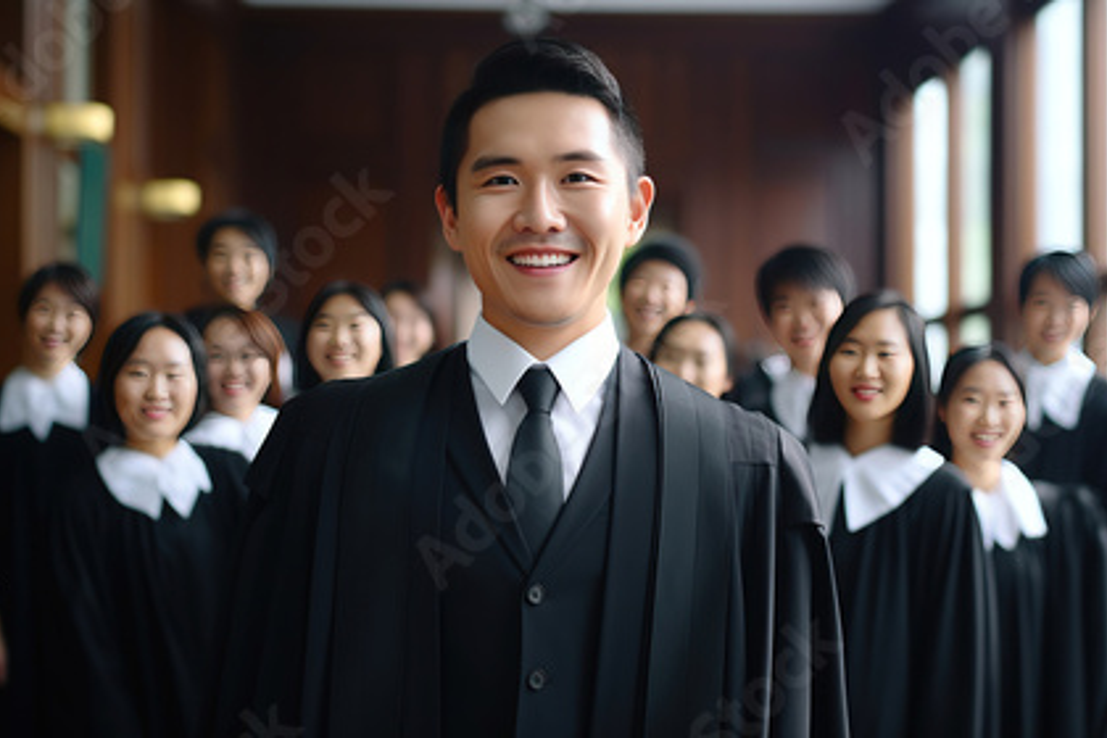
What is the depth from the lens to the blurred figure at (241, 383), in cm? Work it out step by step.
Edges: (253, 311), (248, 462)
Actual size parallel to the image plane: about 31.5 cm
Size in pixels = sqrt((253 - 248)^2 + (462 - 311)^2) = 151 px
Focal length: about 1170 px
Depth = focal length * actual size / size in pixels = 1170 * 31.5 / 151 = 244.1 cm
